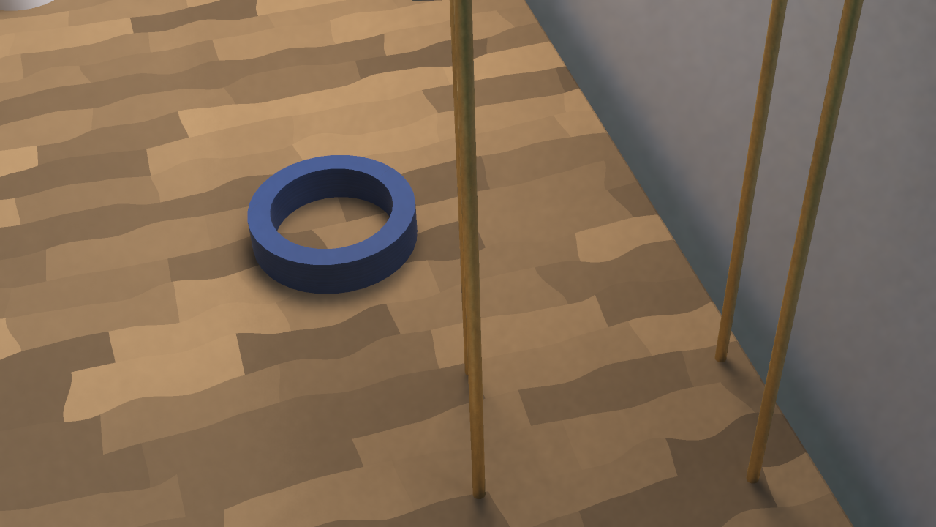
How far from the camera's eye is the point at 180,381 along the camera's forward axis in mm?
709

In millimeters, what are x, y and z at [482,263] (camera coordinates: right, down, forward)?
(9, 0, 773)

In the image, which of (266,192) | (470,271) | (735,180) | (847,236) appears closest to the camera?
(470,271)

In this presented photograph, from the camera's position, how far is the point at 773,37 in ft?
1.843

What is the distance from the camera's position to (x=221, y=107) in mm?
898

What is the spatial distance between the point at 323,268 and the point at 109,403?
143 millimetres

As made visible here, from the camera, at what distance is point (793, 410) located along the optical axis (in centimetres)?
72.9

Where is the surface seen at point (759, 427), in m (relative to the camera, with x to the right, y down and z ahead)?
(0.144, 0.081, 0.619)

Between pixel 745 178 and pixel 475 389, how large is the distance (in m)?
0.170

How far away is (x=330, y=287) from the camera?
75.4 centimetres

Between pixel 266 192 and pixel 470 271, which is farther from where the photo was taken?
pixel 266 192

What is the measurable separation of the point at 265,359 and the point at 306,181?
0.456 ft

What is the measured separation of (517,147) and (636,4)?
0.123m

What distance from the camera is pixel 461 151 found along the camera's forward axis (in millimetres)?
492

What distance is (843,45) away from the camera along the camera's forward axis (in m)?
0.465

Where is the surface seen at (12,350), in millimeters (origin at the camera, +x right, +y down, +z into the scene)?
(-265, 51, 730)

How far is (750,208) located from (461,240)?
14.6 cm

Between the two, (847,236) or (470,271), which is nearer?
(470,271)

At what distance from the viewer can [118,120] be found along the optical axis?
0.890m

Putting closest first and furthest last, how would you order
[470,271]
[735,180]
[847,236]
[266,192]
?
[470,271], [847,236], [735,180], [266,192]

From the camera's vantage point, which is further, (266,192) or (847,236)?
(266,192)

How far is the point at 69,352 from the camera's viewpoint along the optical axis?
28.66 inches

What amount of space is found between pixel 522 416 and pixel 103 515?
225 mm
